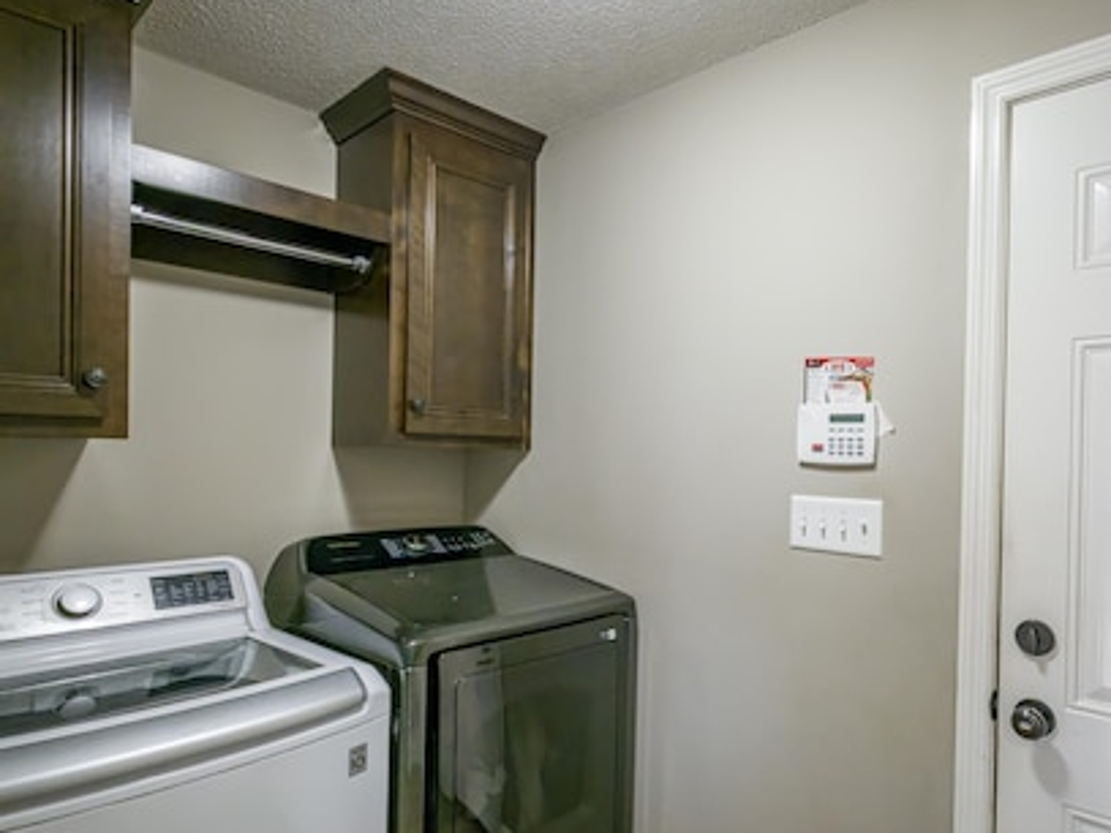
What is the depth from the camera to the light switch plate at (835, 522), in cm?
155.4
